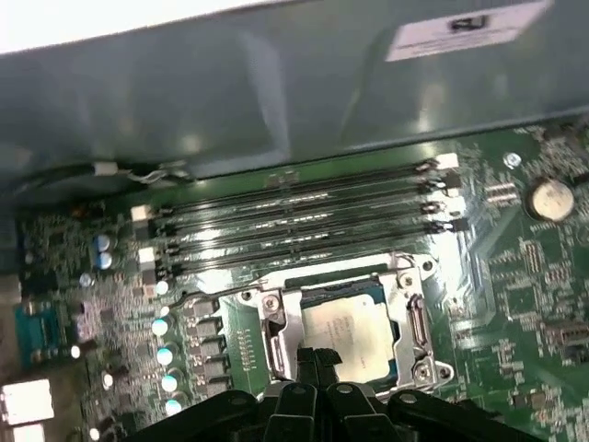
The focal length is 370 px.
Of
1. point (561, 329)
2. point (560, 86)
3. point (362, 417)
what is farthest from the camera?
point (561, 329)

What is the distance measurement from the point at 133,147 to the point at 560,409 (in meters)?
0.24

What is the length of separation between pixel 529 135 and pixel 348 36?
160 mm

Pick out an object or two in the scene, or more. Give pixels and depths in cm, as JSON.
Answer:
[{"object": "grey-metal cpu cover", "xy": [411, 324], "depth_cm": 18.2}, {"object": "case wall", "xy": [277, 92], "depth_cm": 9.8}]

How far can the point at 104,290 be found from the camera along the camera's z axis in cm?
19.1

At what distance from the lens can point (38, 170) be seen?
0.13 metres

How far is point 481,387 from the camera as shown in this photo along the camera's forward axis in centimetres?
18.7

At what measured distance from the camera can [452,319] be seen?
7.36 inches

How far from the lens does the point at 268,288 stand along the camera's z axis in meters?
0.19

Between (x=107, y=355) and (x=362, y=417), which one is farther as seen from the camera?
(x=107, y=355)

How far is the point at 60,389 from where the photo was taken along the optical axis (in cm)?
16.9

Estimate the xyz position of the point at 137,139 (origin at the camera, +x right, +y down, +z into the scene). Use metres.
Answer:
(-0.052, -0.029, 0.123)

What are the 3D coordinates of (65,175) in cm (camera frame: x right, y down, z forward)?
(-8.5, -1.9, 13.6)

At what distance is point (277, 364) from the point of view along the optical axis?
18.3 cm

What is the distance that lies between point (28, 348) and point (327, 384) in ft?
0.51

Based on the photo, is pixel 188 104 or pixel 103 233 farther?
pixel 103 233

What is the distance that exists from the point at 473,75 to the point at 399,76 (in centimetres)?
2.5

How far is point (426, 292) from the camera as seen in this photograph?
0.19m
